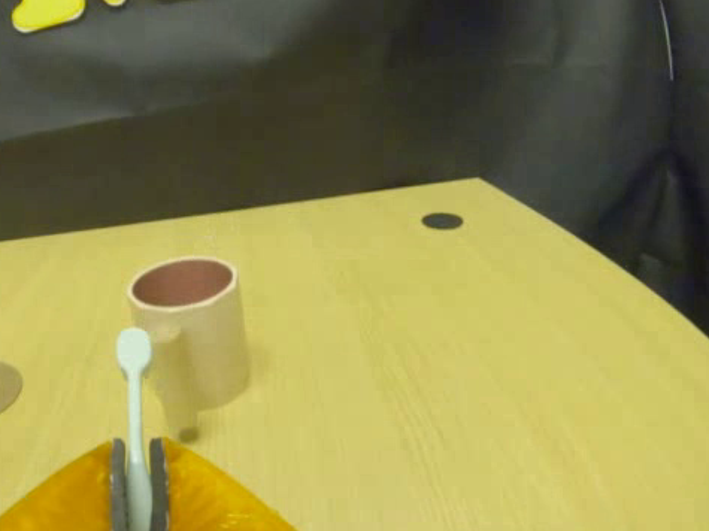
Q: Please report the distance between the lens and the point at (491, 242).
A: That's 54.0cm.
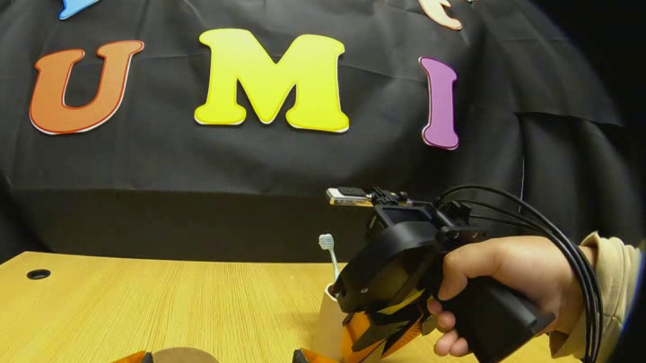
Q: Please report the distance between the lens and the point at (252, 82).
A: That's 60.9cm.
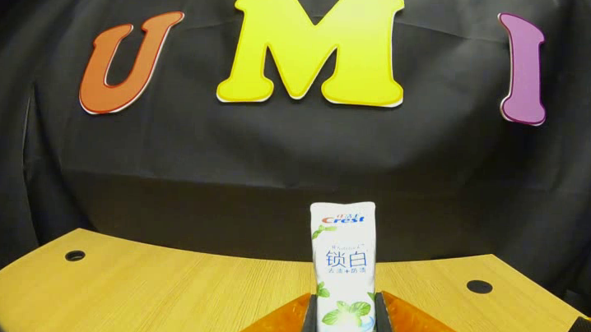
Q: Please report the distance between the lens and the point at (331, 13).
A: That's 44.3cm.
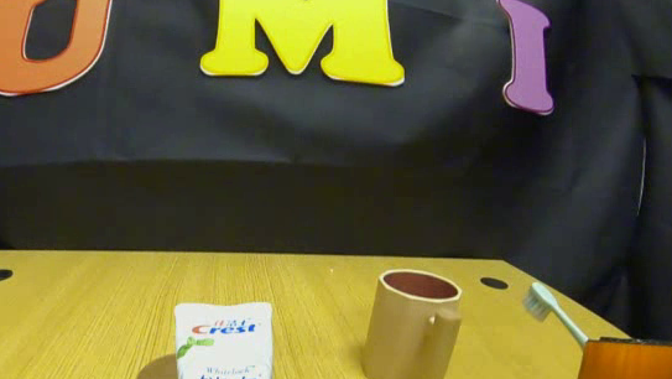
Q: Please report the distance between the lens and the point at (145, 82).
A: That's 58.1cm.
